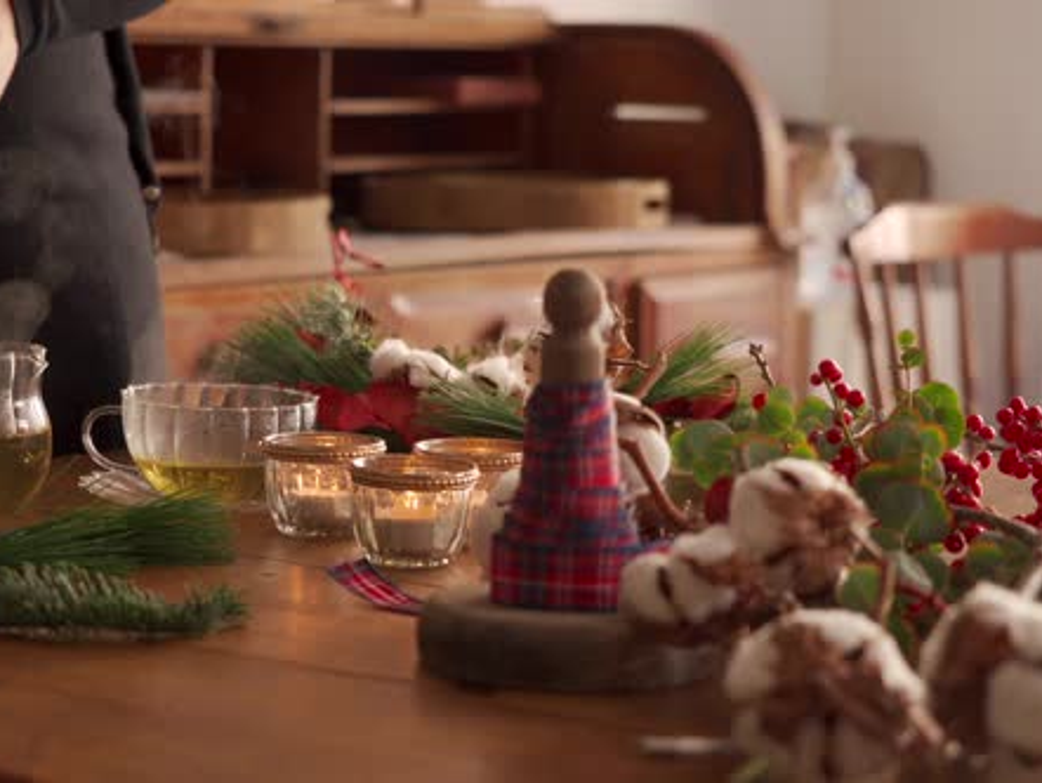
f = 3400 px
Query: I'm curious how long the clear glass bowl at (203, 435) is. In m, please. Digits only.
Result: 0.14
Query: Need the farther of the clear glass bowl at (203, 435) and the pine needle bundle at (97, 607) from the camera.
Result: clear glass bowl
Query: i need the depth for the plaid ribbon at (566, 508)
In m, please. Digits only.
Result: 1.68
